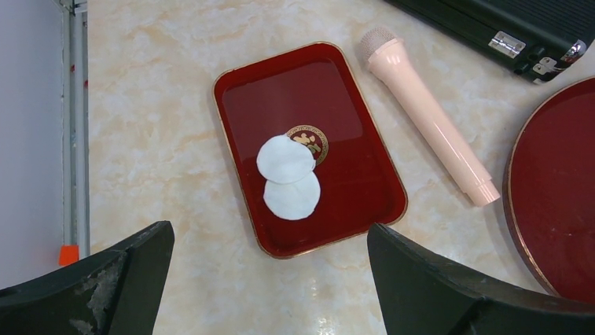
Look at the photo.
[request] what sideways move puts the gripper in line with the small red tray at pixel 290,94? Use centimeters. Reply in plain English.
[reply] Compared with the fingertips, the small red tray at pixel 290,94 sits off to the side by 3cm to the right.
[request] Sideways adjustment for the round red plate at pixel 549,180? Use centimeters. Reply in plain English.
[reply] The lateral shift required before the jaws line up with the round red plate at pixel 549,180 is 31cm to the right.
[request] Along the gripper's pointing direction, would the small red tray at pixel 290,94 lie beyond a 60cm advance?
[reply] No.
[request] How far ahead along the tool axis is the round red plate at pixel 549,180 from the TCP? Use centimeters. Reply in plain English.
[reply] Along the tool axis, the round red plate at pixel 549,180 sits beyond the tool tip by 16cm.
